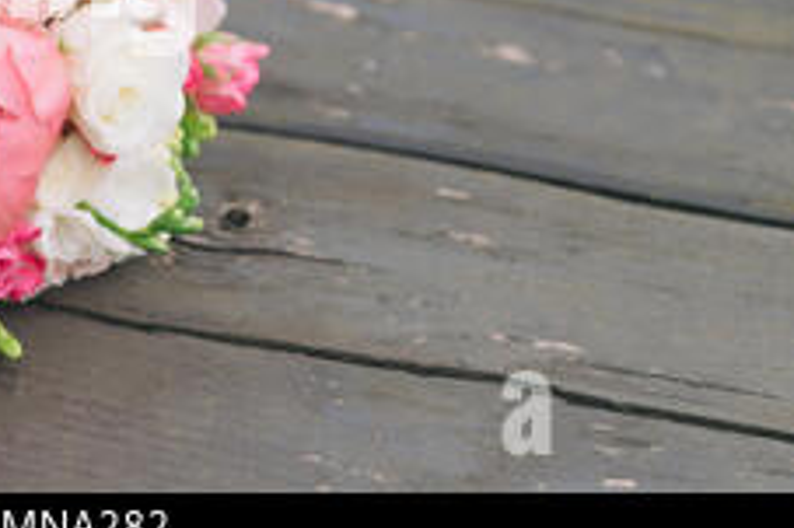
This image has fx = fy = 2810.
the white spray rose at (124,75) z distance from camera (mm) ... 868
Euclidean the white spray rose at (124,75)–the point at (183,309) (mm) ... 106
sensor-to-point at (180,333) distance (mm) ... 923
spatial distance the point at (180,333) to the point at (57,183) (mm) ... 74
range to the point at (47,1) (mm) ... 865
